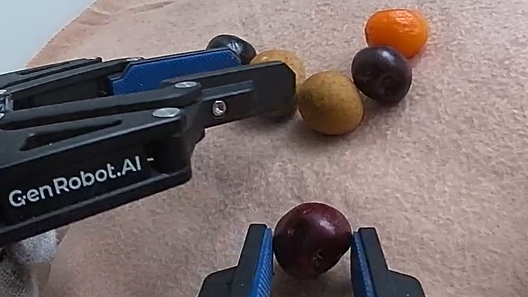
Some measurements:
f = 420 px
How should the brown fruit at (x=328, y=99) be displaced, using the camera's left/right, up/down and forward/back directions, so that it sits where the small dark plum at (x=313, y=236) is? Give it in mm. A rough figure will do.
Left by 7 mm; down by 42 mm; back by 45 mm
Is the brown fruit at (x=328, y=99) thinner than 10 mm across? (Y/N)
N
